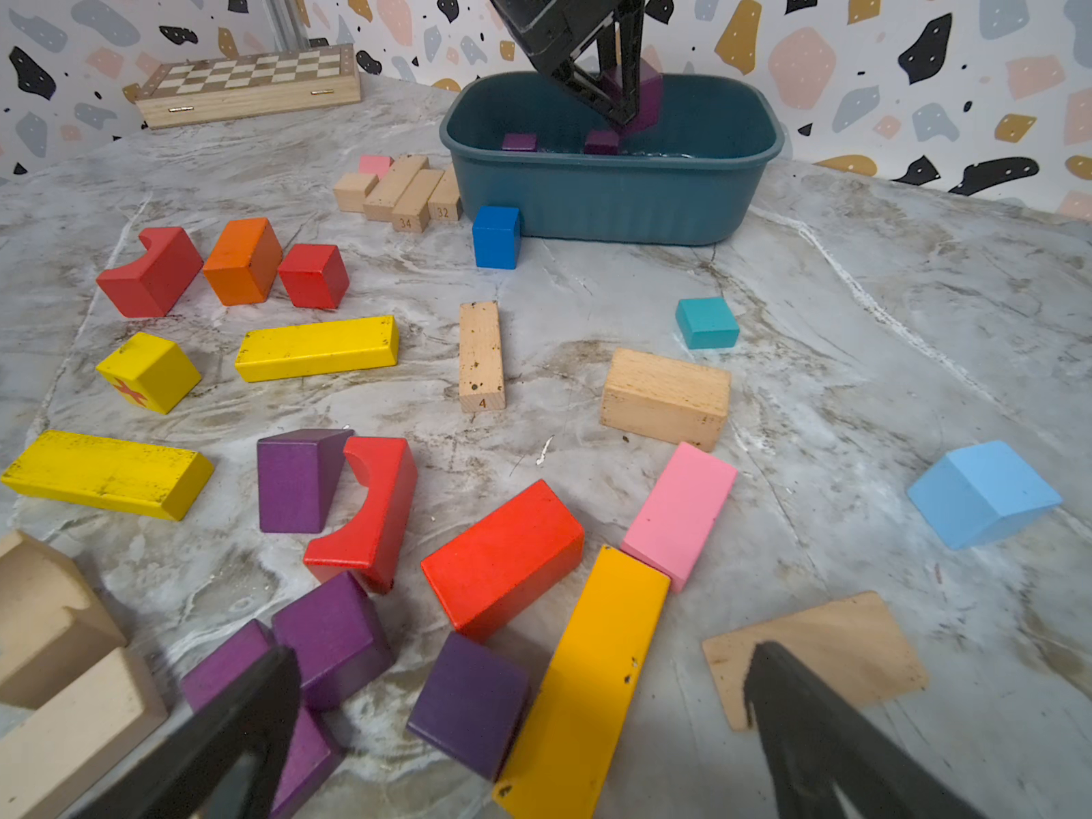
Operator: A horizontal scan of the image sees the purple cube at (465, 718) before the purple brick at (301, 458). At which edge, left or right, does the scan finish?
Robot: left
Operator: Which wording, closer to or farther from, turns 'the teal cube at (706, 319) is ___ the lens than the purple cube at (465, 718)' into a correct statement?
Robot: farther from
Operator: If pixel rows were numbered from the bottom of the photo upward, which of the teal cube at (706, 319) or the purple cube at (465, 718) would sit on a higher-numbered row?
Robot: the teal cube
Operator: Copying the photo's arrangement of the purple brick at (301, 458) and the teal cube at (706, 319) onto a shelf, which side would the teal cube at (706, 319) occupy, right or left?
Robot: right
